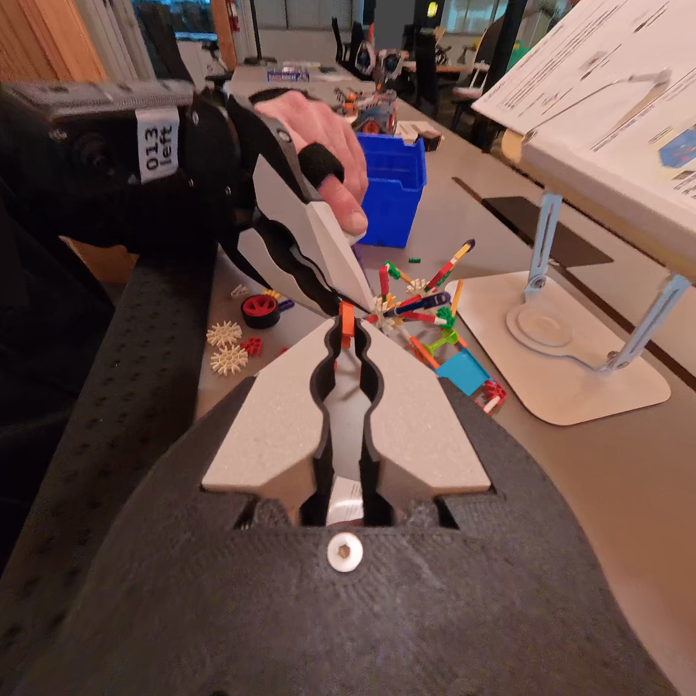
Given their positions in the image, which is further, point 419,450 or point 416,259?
point 416,259

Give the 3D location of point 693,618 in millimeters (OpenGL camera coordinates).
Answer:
(225, -176, -189)

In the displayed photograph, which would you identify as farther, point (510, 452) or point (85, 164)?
point (85, 164)

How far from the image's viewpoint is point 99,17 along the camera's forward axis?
322.5cm

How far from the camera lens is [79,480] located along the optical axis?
216mm

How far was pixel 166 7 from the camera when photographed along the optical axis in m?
4.10

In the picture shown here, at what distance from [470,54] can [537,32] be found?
995mm

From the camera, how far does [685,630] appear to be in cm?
18.5

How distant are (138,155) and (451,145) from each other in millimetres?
937

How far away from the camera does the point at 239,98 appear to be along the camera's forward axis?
15.8 centimetres

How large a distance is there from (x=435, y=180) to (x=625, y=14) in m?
0.41

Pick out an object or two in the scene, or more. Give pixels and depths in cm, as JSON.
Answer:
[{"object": "blue bin", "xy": [389, 195], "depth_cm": 40.7}, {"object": "small black-and-red wheel", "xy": [260, 311], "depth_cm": 34.3}]

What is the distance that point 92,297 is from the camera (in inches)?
12.79

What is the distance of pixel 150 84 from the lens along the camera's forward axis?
0.17 m

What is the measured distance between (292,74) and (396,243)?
1.74m

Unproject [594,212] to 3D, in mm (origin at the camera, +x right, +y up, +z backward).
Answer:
(199, 108, -237)

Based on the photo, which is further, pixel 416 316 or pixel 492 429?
pixel 416 316

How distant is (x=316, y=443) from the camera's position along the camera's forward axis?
72 mm
